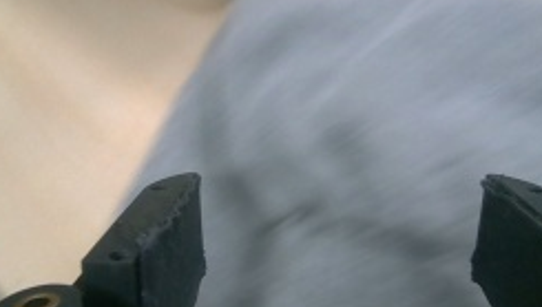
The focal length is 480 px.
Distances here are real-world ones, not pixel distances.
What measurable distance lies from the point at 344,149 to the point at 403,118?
0.028m

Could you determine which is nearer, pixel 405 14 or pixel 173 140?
pixel 173 140

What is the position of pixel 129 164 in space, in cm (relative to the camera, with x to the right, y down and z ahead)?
(-5.2, 0.4, 17.9)

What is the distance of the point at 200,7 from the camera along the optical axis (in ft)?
0.742

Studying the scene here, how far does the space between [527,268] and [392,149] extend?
0.328ft

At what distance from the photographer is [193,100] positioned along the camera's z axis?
0.633 ft

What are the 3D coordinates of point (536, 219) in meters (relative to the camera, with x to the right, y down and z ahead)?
(0.044, 0.011, 0.077)

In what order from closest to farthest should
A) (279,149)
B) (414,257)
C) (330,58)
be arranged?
(414,257) → (279,149) → (330,58)

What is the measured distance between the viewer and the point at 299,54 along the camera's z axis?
0.206 meters

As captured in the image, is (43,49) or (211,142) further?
(43,49)

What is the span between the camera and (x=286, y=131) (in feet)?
0.595

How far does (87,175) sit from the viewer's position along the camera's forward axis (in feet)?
0.583

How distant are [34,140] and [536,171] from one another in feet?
0.617

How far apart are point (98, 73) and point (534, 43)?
18.5 centimetres

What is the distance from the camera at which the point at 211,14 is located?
223mm

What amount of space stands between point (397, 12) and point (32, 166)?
16.4 cm

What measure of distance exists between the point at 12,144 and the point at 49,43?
5.4cm

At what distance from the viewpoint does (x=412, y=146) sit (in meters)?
0.176

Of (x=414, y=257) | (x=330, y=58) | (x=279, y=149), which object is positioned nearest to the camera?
(x=414, y=257)

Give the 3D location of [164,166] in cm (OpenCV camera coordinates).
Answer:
(-3.8, 0.5, 17.7)

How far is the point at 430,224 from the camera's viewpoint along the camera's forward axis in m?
0.158

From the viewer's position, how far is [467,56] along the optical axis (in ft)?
0.660

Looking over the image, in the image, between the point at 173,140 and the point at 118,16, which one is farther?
the point at 118,16
